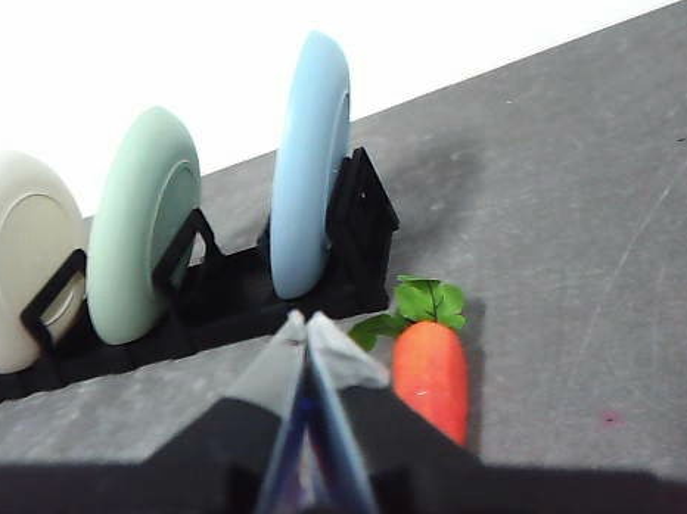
### Straight-line distance, gripper fingertips to the plate seen at <154, 180>?
360 millimetres

### Depth reading at the carrot seen at <429, 363>?
360 millimetres

### Looking at this wrist-camera photo, should the end effector go up or down to be pointed right at the carrot seen at <429, 363>?
Down

### Relative to the hand, does the carrot seen at <429, 363> fall on the left or right?
Right

